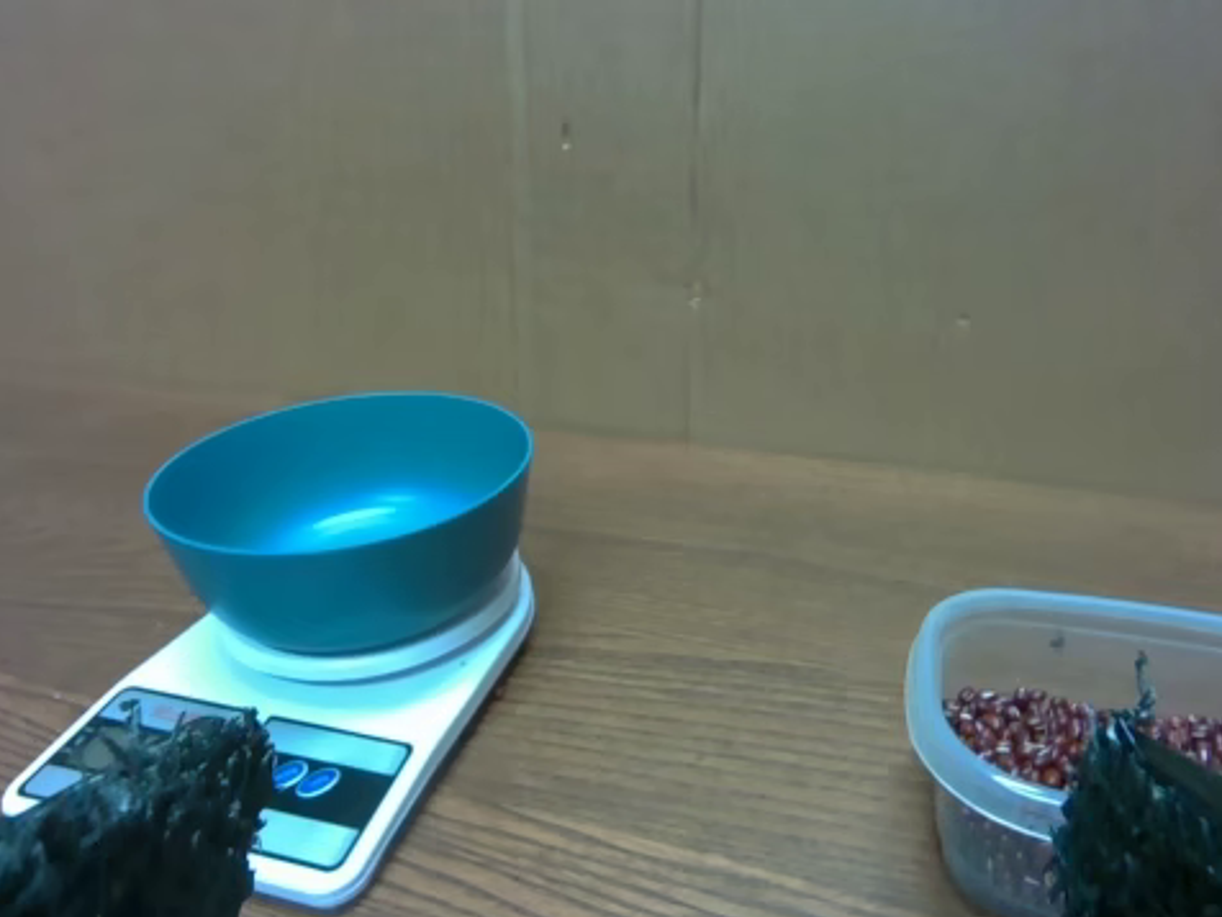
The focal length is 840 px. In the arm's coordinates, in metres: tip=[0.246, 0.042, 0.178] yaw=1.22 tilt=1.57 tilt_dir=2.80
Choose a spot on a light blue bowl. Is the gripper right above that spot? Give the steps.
Light blue bowl: at (337, 512)
Where the gripper would land: below the image
Error right in the image ≈ -0.183 m
Error up in the image ≈ 0.321 m
Image right, in the arm's axes = (cos(yaw), sin(yaw)) = (cos(1.22), sin(1.22)) = (0.344, 0.939)
Image up, in the arm's axes = (-sin(yaw), cos(yaw)) = (-0.939, 0.344)
Move = error right · image right + error up · image up = -0.183 · (0.344, 0.939) + 0.321 · (-0.939, 0.344) = (-0.364, -0.061) m
Target = tip + move = (0.246, 0.042) + (-0.364, -0.061) = (-0.118, -0.019) m
Length of the move = √((-0.364)² + (-0.061)²) = 0.369 m
Lined up (within 0.02 m)? 0.369 ≥ 0.02, so no
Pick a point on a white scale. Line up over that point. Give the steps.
White scale: at (365, 715)
Where the gripper would land: below the image
Error right in the image ≈ -0.127 m
Error up in the image ≈ 0.194 m
Image right, in the arm's axes = (cos(yaw), sin(yaw)) = (cos(1.22), sin(1.22)) = (0.344, 0.939)
Image up, in the arm's axes = (-sin(yaw), cos(yaw)) = (-0.939, 0.344)
Move = error right · image right + error up · image up = -0.127 · (0.344, 0.939) + 0.194 · (-0.939, 0.344) = (-0.226, -0.053) m
Target = tip + move = (0.246, 0.042) + (-0.226, -0.053) = (0.020, -0.011) m
Length of the move = √((-0.226)² + (-0.053)²) = 0.232 m
Lined up before moving (within 0.02 m)? 0.232 ≥ 0.02, so no
